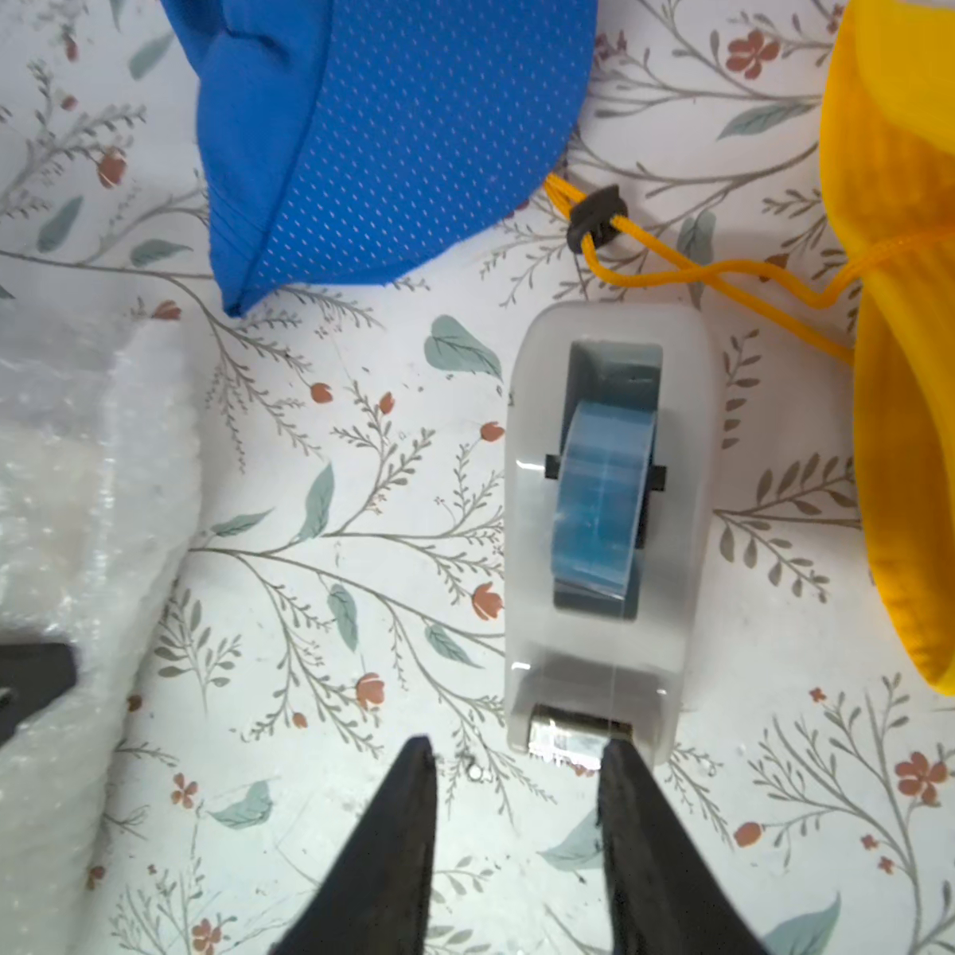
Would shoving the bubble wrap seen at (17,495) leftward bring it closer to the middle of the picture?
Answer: No.
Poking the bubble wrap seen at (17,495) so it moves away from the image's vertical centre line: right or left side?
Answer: Right.
